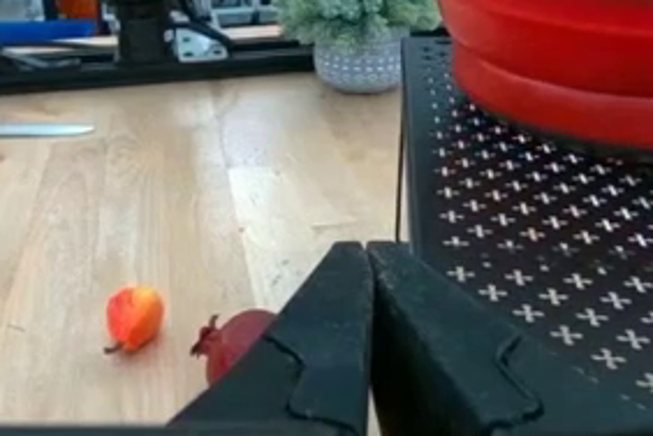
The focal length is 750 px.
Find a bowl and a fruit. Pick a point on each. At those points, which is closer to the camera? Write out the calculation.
Bowl: pixel (642, 49), depth ~ 22.9 cm
Fruit: pixel (133, 311), depth ~ 38.6 cm
Depths: 22.9 < 38.6
Closer: bowl
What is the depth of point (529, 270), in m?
0.210
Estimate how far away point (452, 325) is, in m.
0.077
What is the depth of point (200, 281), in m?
0.445
